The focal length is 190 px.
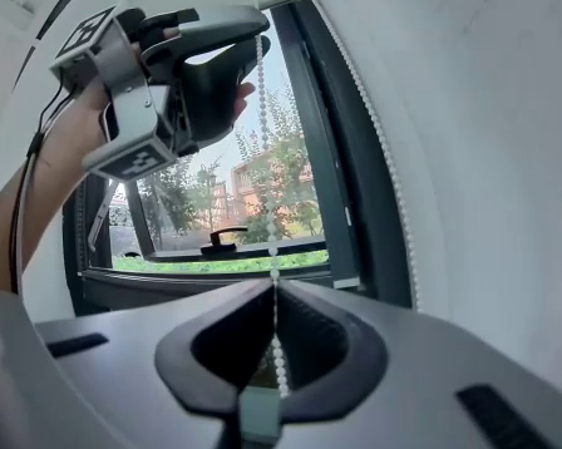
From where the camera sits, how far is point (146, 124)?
0.095 metres

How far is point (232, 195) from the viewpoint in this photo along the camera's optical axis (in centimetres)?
51.0

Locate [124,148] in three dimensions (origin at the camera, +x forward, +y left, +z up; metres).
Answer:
(0.096, 0.103, 0.045)

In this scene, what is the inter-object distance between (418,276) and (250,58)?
10.41 inches

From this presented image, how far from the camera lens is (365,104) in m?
0.178

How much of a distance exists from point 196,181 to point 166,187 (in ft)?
0.444

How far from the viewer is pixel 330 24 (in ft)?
0.574

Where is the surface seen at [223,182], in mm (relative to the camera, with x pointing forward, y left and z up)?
(509, 161, 115)

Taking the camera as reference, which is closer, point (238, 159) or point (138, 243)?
point (238, 159)

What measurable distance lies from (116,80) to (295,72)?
246 mm

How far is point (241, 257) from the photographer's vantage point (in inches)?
21.24

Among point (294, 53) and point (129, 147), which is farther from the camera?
point (294, 53)

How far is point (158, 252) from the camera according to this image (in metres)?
0.634

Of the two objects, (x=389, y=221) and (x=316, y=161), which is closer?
(x=389, y=221)

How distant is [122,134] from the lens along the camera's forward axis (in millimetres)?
92

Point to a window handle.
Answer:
(217, 247)

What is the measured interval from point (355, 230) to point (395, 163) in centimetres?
9.6

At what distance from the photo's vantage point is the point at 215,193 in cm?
52.2
